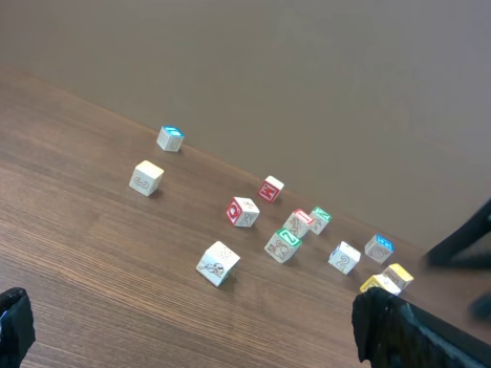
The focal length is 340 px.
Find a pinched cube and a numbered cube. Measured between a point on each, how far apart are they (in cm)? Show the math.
Pinched cube: pixel (283, 245), depth ≈ 43.2 cm
Numbered cube: pixel (217, 262), depth ≈ 34.5 cm
Difference across the image ≈ 8.8 cm
Depth difference = 43.2 − 34.5 = 8.7 cm
Distance = √(difference across the image² + depth difference²) = √(8.8² + 8.7²) = 12.4 cm
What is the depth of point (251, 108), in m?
0.581
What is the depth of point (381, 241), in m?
0.547
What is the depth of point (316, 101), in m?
0.563
